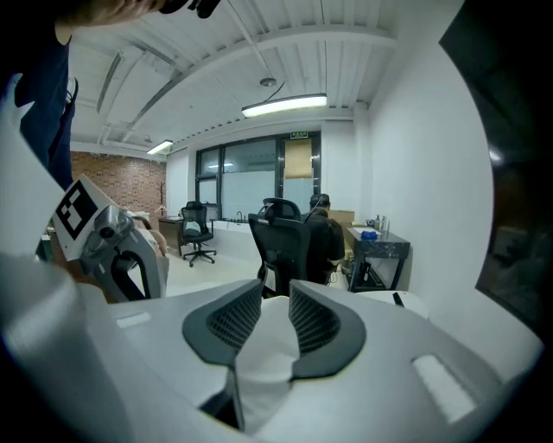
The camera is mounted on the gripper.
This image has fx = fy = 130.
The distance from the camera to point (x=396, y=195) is 1.10 m.
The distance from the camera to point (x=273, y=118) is 2.28 m.
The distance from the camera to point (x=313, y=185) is 2.62 m.
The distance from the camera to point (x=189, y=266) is 1.92 m.
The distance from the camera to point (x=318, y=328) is 0.07 m.
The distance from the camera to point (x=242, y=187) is 3.11 m.
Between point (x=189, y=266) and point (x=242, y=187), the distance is 2.08 m.
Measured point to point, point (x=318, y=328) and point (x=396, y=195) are 1.64 m apart.
